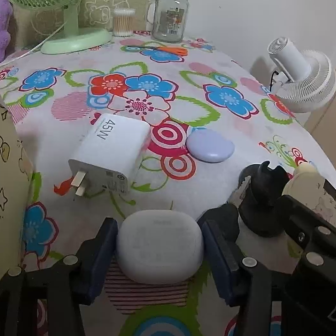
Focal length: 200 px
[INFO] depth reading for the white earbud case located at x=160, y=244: 4 inches
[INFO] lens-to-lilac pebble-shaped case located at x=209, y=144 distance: 7 inches
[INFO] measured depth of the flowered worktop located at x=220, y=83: 11 inches
